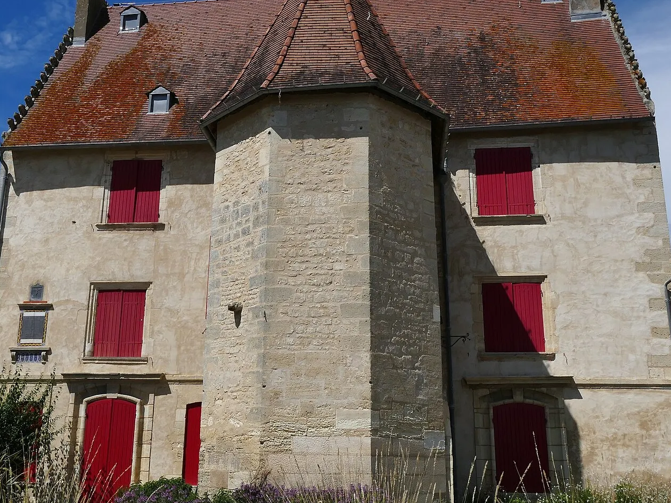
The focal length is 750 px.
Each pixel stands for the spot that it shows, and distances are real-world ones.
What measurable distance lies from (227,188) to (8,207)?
5.69 m

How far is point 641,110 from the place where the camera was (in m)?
12.8

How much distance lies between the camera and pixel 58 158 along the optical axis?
1404cm

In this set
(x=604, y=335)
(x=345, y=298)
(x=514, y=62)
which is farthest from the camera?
(x=514, y=62)

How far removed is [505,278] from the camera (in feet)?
41.5

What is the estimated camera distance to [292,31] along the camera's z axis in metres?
10.9

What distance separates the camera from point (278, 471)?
8876mm

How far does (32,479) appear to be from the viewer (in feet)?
38.3

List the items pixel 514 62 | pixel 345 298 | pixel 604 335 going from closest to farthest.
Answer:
1. pixel 345 298
2. pixel 604 335
3. pixel 514 62

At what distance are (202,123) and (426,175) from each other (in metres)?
3.38

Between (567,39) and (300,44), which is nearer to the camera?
(300,44)

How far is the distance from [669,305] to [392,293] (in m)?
5.27

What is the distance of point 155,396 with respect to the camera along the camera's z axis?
42.0 ft

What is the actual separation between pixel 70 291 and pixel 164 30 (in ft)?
21.8

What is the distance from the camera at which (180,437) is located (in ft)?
41.4

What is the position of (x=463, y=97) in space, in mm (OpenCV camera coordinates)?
(2325, -2823, 13715)

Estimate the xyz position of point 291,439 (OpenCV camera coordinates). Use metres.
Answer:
(-0.52, 2.19, 8.93)

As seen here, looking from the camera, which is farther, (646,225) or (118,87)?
(118,87)

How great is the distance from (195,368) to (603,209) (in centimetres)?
734

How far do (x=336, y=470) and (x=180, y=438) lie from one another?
15.5 feet

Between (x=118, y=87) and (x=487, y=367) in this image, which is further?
(x=118, y=87)

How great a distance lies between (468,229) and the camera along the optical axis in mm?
12899

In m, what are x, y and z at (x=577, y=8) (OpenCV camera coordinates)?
(4.94, -4.96, 15.33)
